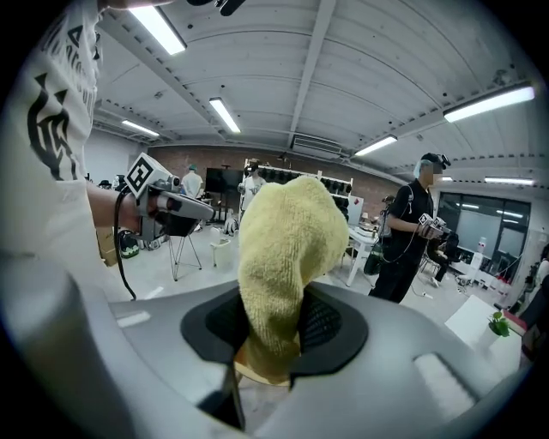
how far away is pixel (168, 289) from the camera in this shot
1181 millimeters
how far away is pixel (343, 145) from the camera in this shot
3069 millimeters
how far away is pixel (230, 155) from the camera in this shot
3961 millimeters
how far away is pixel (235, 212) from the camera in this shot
3973 millimeters
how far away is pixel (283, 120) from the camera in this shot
2625 millimeters
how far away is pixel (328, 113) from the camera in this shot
2045 millimeters
